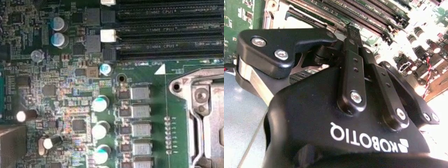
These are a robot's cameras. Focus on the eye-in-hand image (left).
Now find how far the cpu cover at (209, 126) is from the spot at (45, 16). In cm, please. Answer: Around 11.5 cm.
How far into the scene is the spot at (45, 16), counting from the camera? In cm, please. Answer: Around 17.5 cm.
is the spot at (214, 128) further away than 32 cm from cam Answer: No.
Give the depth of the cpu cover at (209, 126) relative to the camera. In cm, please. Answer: Around 15.6 cm.
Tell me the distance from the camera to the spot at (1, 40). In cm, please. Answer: Around 17.7 cm.
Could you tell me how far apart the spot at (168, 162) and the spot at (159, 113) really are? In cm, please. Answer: Around 2.9 cm.
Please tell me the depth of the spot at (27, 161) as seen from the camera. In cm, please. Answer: Around 18.1 cm.
